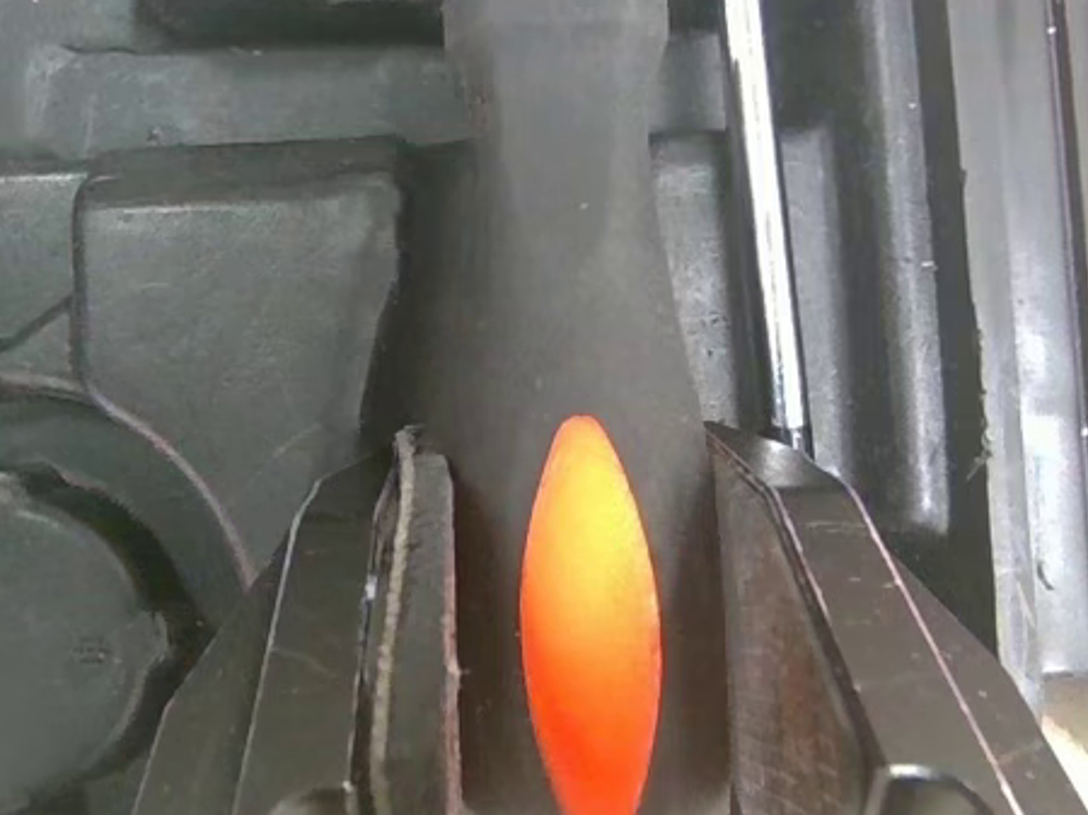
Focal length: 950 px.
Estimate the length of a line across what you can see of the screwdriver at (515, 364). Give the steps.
Real span ≈ 2.5 cm
Opposite edges: (422, 373), (685, 348)
Span in the image = √((685 - 422)² + (373 - 348)²) = 264 px
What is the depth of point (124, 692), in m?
0.097
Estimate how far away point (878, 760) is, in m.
0.058
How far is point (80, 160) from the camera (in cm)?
10.9
